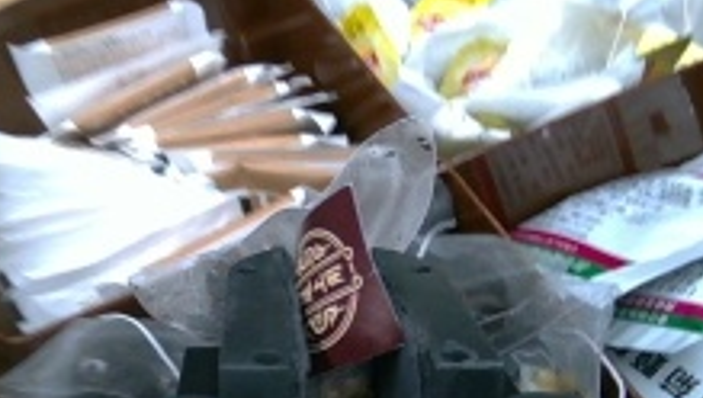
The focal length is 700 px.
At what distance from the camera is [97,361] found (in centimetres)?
14.8

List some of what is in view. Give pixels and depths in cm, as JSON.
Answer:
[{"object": "tea bag", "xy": [345, 293], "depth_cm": 9.4}]

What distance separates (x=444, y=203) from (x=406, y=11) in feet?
0.284

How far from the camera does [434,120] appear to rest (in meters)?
0.207

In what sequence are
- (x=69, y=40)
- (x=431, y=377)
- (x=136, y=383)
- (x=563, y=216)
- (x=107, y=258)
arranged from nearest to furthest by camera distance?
(x=431, y=377) → (x=136, y=383) → (x=107, y=258) → (x=563, y=216) → (x=69, y=40)

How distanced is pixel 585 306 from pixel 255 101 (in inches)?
4.86

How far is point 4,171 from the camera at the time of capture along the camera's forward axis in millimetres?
191

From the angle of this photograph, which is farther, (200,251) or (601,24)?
(601,24)

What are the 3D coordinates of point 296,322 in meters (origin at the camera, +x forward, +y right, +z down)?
(0.088, -0.007, 0.016)

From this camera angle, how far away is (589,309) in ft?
0.512

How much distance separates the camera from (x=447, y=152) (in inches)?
8.03

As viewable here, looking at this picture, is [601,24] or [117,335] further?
[601,24]

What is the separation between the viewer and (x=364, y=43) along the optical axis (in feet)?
0.784

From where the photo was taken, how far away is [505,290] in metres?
0.158

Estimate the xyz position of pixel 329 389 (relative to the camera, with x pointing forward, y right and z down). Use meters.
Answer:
(0.097, -0.003, 0.027)

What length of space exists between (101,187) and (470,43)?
0.386ft

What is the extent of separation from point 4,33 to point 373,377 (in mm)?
193

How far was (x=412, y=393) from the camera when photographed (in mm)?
81
